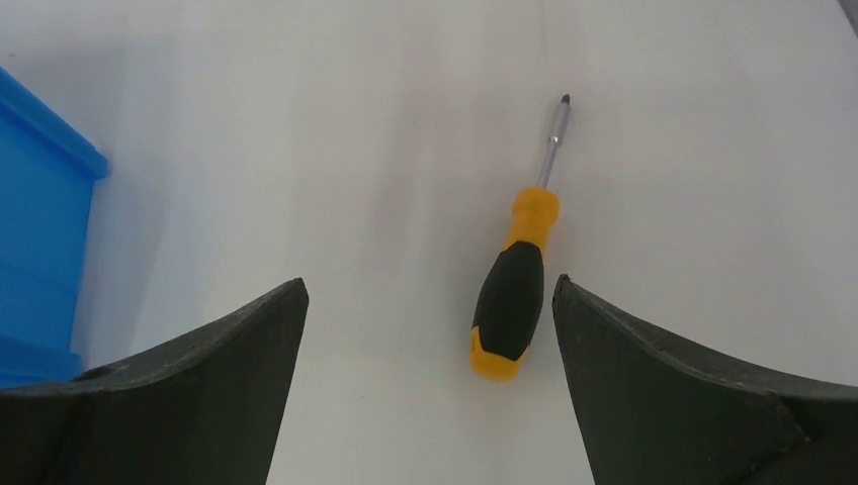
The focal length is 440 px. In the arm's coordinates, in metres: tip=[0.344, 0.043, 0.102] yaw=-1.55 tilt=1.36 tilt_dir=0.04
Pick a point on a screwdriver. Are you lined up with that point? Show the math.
Screwdriver: pixel (508, 312)
Spot straight below the gripper: (443, 353)
Gap right in the picture ≈ 0.032 m
Gap up in the picture ≈ 0.012 m
Picture right, in the arm's axes = (cos(yaw), sin(yaw)) = (cos(-1.55), sin(-1.55)) = (0.021, -1.000)
Picture up, in the arm's axes = (-sin(yaw), cos(yaw)) = (1.000, 0.021)
Move = gap right · picture right + gap up · picture up = 0.032 · (0.021, -1.000) + 0.012 · (1.000, 0.021) = (0.013, -0.032) m
Goal = tip + move = (0.344, 0.043) + (0.013, -0.032) = (0.357, 0.011) m
Distance to move = √(0.013² + (-0.032)²) = 0.035 m
Lined up (within 0.02 m)? 0.035 ≥ 0.02, so no
